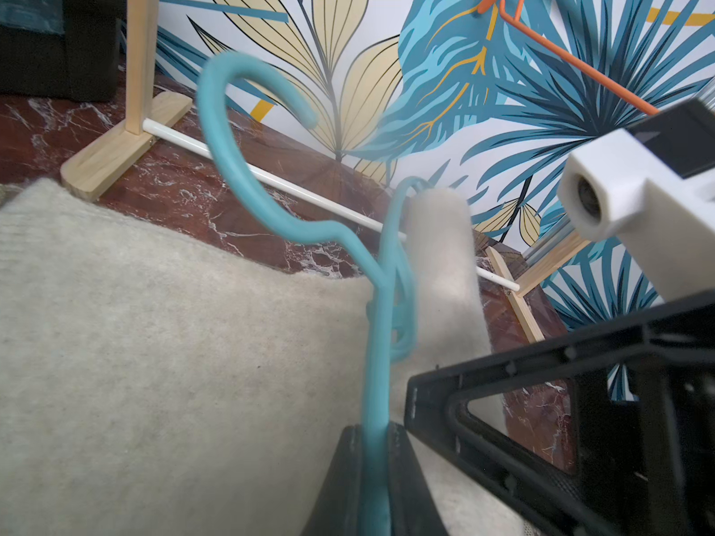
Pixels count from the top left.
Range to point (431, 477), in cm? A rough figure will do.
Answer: 11 cm.
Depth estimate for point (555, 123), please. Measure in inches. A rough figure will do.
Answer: 21 in.
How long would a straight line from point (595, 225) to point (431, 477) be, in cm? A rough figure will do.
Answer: 12 cm.
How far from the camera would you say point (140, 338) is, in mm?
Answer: 192 mm.
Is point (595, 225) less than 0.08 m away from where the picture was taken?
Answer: No.
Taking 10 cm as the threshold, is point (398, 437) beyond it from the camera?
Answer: No.
